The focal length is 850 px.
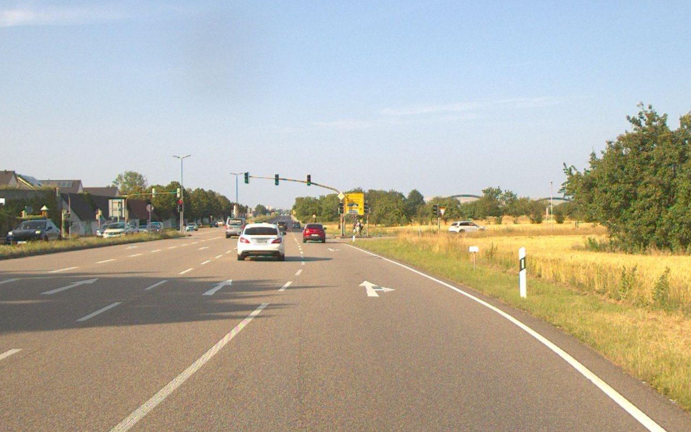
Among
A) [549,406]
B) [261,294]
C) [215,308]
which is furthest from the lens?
[261,294]

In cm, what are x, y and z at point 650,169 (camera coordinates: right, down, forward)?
(1172, -170, 3253)

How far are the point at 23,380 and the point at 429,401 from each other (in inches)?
151

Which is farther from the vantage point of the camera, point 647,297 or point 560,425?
point 647,297

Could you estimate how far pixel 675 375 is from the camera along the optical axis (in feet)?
27.3

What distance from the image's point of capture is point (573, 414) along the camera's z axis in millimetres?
6950

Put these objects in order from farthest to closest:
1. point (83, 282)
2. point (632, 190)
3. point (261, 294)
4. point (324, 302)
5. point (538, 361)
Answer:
point (632, 190)
point (83, 282)
point (261, 294)
point (324, 302)
point (538, 361)

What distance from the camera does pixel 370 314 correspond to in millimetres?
14419

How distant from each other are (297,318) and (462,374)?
17.6 feet

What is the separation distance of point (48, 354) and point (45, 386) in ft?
6.90

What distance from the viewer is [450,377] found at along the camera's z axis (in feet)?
28.3

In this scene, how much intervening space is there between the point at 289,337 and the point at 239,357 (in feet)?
5.99

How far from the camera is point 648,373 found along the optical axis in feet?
28.3

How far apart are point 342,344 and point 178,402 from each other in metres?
3.78

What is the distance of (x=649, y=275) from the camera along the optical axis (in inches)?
686

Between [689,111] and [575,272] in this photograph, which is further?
[689,111]

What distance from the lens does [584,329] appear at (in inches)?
481

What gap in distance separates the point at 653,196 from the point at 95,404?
28.2 meters

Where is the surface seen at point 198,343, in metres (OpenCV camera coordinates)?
(-1.86, 1.53, 10.83)

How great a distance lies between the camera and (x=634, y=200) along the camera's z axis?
32.4 meters

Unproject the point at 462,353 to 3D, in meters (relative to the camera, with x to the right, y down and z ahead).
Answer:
(1.40, 1.56, 10.16)

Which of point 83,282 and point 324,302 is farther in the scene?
point 83,282

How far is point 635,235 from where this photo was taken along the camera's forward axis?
1220 inches
